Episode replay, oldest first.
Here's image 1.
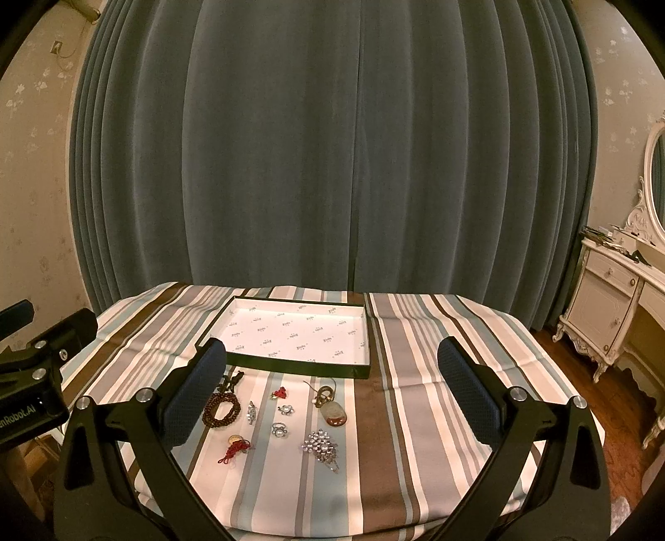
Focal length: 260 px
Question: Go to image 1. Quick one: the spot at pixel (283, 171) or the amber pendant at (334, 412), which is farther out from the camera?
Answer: The spot at pixel (283, 171)

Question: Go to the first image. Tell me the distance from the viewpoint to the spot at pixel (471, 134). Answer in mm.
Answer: Approx. 814 millimetres

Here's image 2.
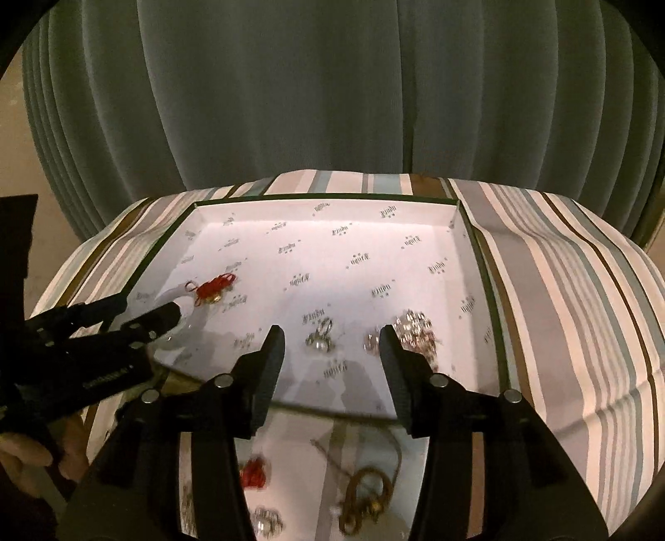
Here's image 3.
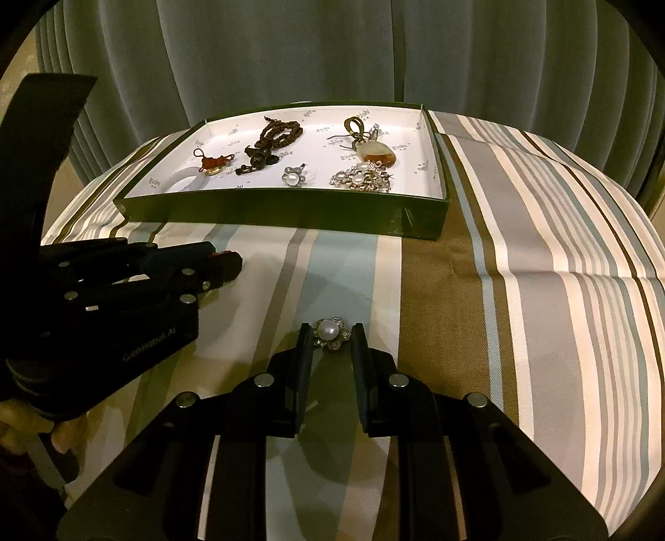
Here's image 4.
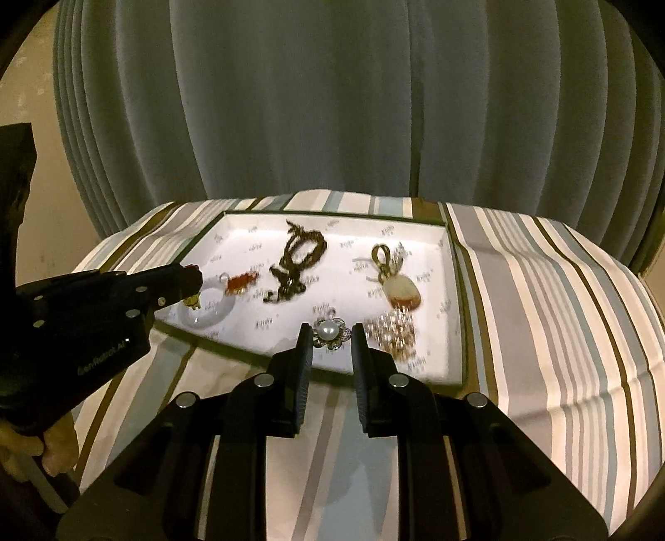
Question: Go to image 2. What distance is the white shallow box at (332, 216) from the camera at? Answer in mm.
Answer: Approx. 280 millimetres

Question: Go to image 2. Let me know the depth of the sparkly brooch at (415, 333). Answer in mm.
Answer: Approx. 167 millimetres

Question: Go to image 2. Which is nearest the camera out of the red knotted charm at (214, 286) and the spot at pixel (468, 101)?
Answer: The red knotted charm at (214, 286)

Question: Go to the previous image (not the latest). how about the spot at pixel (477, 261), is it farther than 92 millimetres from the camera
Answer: Yep

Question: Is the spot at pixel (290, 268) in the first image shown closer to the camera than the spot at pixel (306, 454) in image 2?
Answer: Nope

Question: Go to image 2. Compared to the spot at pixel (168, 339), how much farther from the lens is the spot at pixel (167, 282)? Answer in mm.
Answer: Approx. 54 millimetres

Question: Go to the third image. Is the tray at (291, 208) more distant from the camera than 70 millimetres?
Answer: Yep

